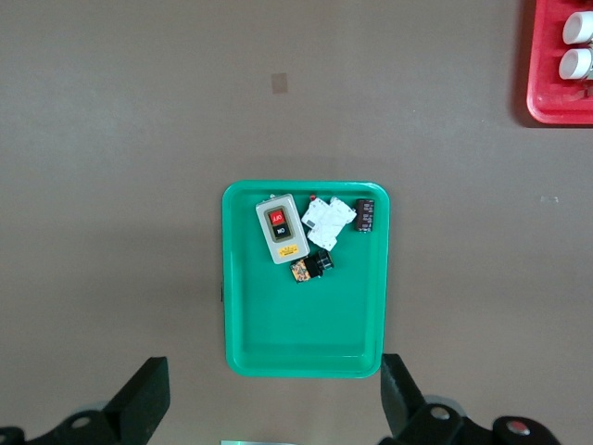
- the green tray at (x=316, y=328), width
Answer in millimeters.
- 264 mm.
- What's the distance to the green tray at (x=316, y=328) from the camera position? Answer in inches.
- 24 in.
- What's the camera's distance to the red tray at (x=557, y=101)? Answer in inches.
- 22 in.
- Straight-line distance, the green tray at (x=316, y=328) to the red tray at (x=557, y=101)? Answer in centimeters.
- 53 cm.
